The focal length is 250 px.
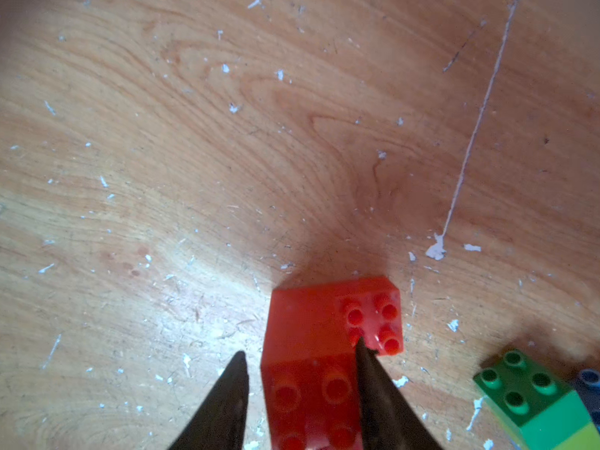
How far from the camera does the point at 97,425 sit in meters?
0.146

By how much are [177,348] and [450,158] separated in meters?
0.177

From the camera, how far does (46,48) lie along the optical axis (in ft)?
0.397

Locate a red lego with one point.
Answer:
(312,323)

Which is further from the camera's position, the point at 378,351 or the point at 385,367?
the point at 385,367

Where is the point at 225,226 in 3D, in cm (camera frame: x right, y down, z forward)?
(-3.9, 0.1, 13.4)

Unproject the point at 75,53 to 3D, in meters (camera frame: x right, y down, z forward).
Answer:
(-0.108, -0.077, 0.122)

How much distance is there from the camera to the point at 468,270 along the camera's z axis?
0.141 metres

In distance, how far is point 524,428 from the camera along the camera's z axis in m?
0.118

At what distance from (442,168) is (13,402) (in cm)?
26.2

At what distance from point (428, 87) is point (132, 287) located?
184 millimetres

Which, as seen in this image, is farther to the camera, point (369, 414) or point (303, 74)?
point (303, 74)

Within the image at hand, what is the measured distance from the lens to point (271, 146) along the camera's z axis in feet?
0.425

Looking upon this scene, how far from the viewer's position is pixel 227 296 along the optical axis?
138mm

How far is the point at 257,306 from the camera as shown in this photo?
14.0 centimetres

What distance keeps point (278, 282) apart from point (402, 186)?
82 mm

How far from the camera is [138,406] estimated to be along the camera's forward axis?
0.145 meters

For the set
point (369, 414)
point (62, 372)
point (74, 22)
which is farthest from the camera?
point (62, 372)
